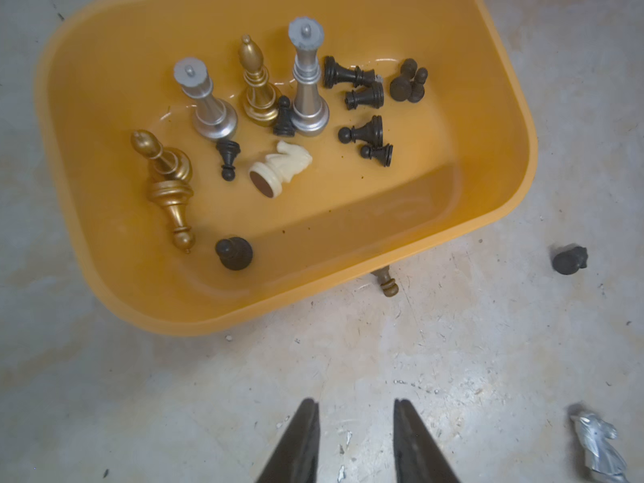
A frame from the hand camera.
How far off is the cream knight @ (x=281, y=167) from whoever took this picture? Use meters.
0.187 m
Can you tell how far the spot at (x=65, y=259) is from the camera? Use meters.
0.188 m
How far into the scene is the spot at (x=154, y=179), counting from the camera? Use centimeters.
19.1 cm
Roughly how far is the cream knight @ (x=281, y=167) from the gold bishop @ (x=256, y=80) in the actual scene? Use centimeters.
5.1 cm
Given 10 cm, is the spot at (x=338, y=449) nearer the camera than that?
No
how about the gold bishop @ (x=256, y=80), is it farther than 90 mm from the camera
Yes
